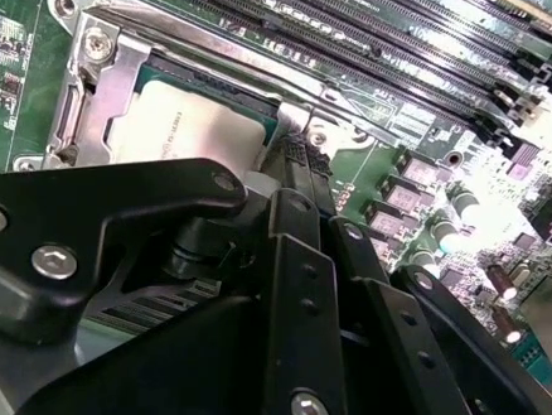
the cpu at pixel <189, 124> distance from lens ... 147 mm
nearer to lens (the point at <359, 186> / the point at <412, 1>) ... the point at <412, 1>
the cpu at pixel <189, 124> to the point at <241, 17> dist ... 34 mm
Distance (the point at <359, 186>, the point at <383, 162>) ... 11 mm
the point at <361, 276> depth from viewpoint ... 105 mm
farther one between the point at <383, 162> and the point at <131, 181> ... the point at <383, 162>
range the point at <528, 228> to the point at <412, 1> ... 91 mm
